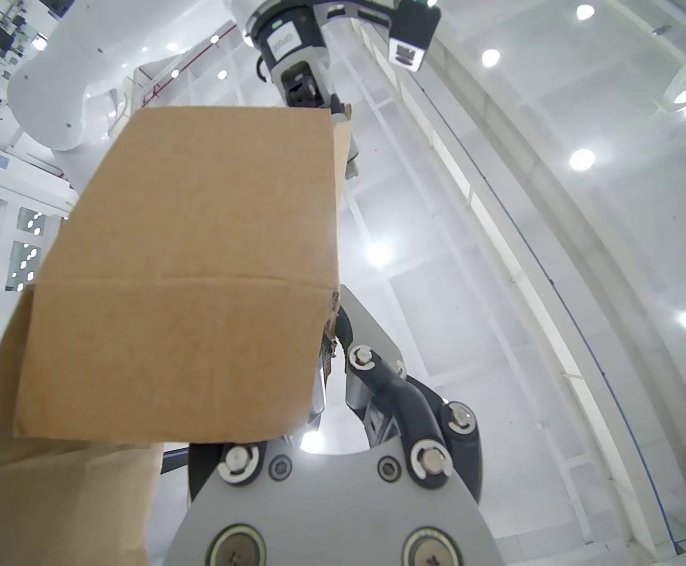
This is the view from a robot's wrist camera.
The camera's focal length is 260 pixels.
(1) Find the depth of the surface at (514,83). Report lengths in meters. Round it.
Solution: about 3.32 meters
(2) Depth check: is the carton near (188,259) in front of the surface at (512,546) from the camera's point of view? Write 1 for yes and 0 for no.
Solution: 1
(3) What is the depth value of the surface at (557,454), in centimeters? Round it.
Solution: about 233 centimeters
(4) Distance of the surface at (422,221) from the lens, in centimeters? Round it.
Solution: about 412 centimeters
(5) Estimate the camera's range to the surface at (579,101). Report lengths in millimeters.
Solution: about 2851 millimeters
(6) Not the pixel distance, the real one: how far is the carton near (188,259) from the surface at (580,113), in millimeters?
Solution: about 4654 millimeters
